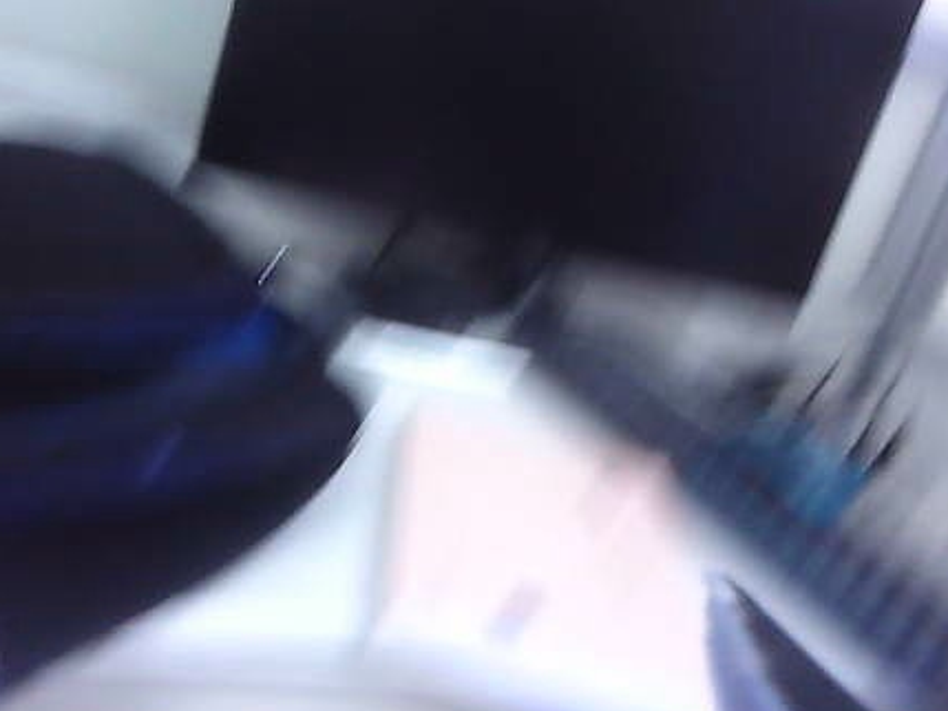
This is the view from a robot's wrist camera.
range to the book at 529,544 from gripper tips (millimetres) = 442
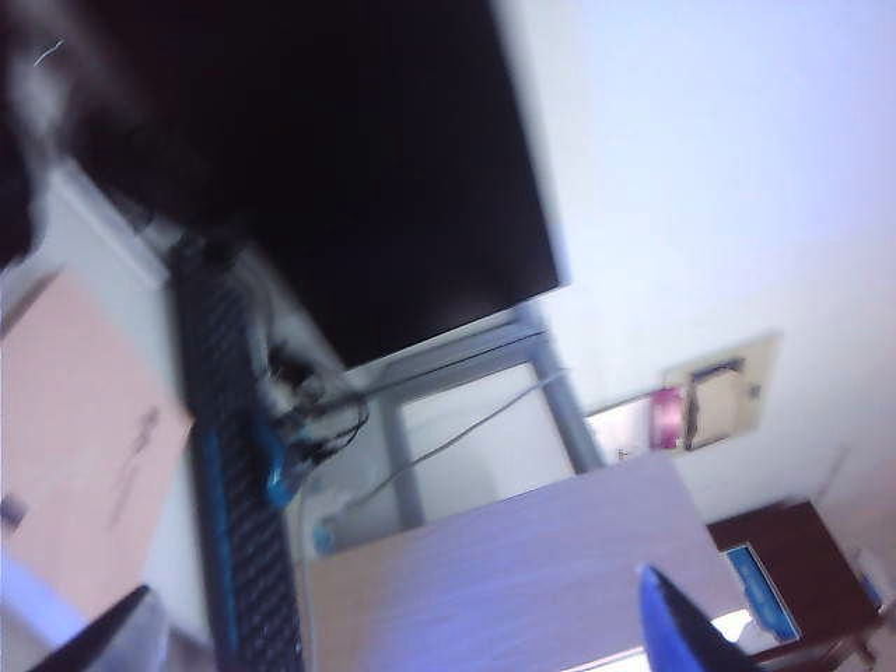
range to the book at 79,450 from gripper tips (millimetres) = 370
